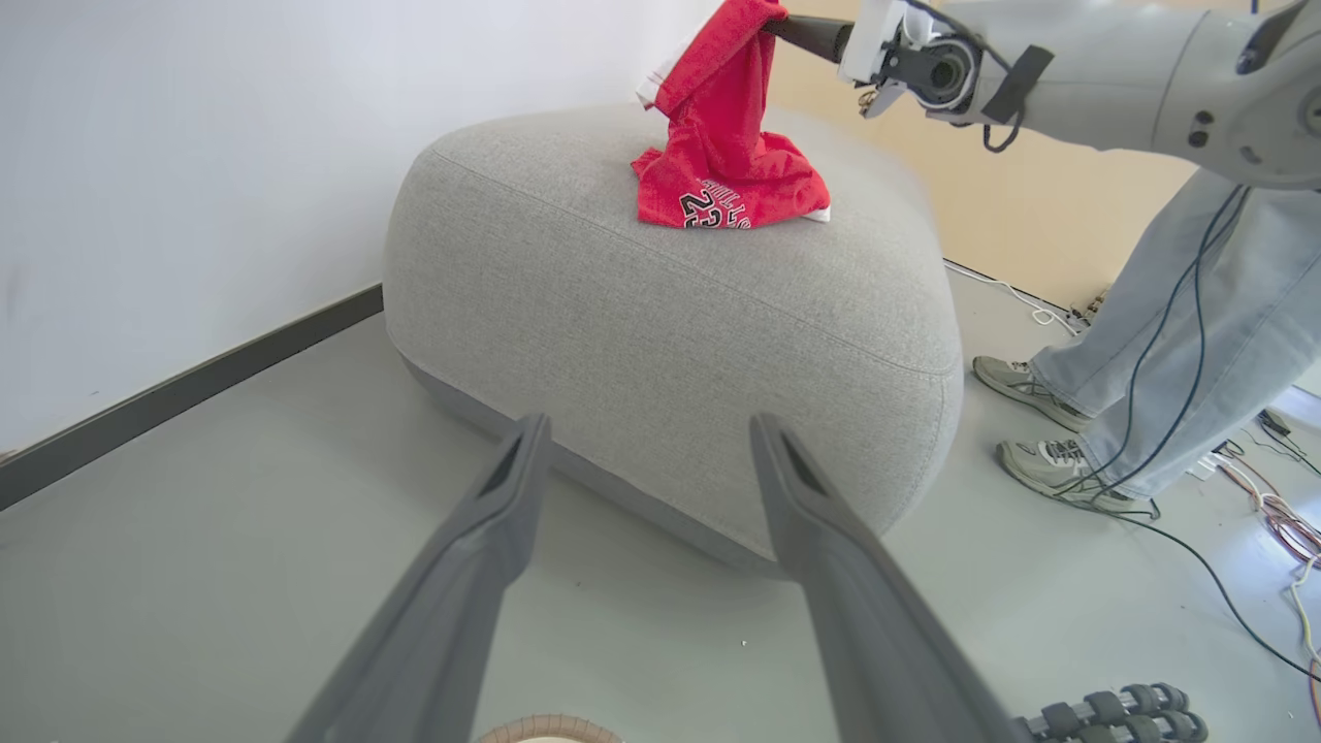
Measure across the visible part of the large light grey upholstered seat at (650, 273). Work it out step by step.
Physical span ~ 51.9 cm
Opposite edges: (425, 149), (952, 440)
Span in pixels = sqrt((952 - 425)**2 + (440 - 149)**2) = 602 px
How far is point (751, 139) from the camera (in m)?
0.39
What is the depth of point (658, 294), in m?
0.40
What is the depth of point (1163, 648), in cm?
66.6
